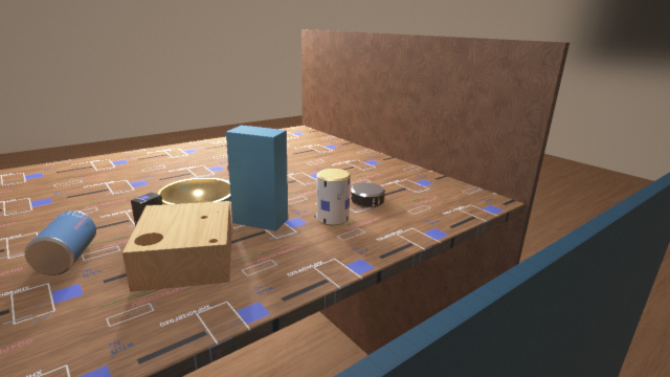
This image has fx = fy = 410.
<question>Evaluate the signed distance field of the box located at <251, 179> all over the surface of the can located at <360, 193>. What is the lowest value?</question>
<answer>approximately 6.9 inches</answer>
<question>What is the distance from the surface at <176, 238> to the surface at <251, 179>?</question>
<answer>approximately 8.3 inches</answer>
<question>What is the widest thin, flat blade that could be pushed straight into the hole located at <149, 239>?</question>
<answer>approximately 1.8 inches</answer>
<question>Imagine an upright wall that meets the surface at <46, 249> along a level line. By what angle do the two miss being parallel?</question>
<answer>approximately 0 deg</answer>
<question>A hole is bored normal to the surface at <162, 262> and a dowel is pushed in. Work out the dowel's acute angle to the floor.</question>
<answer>approximately 0 deg</answer>
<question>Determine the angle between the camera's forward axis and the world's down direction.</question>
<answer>approximately 68 deg</answer>
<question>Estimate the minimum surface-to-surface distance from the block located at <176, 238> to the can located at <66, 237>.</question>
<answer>approximately 3.7 inches</answer>
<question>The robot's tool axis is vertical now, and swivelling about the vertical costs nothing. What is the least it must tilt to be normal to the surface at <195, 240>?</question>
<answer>approximately 0 deg</answer>
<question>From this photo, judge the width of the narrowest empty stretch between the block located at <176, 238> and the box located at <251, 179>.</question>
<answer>approximately 1.6 inches</answer>
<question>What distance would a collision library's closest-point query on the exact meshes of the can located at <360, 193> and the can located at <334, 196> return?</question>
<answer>approximately 2.2 inches</answer>
